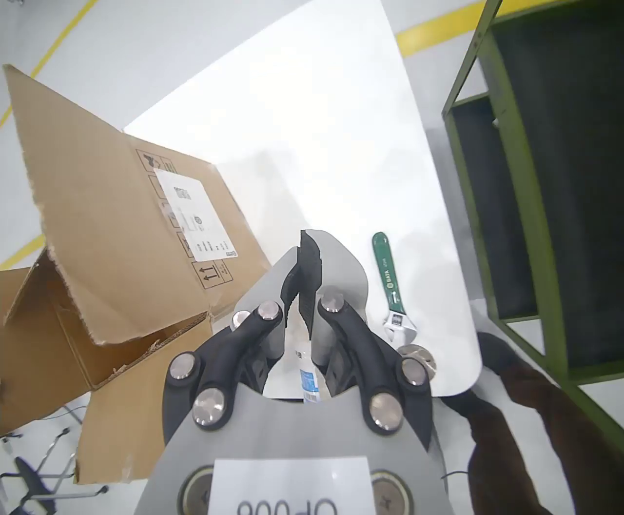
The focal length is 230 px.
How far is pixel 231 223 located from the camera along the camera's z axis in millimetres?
348

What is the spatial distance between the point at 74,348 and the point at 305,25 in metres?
0.617

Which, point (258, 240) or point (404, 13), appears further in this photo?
point (404, 13)

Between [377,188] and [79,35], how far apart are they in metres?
2.530

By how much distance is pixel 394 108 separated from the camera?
0.974 ft

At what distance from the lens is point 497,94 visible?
376 mm

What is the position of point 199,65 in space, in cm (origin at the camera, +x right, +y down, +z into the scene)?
(-53.2, -93.6, 114.1)

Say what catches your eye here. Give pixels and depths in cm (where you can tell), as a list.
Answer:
- bottle (308, 370)
- green metal rack (513, 171)
- box (122, 220)
- wrench (393, 290): 31.1 cm

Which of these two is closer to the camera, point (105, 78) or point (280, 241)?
point (280, 241)

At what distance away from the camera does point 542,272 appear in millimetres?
371

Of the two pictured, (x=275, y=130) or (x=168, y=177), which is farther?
(x=275, y=130)

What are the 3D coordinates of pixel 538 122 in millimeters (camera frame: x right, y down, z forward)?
(430, -230, 381)

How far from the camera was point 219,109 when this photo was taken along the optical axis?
39.6 centimetres

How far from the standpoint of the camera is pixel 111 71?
1.367 metres

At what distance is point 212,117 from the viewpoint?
40.2cm

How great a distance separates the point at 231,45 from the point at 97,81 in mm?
1086

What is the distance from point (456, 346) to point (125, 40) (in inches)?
85.24

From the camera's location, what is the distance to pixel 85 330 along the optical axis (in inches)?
14.74
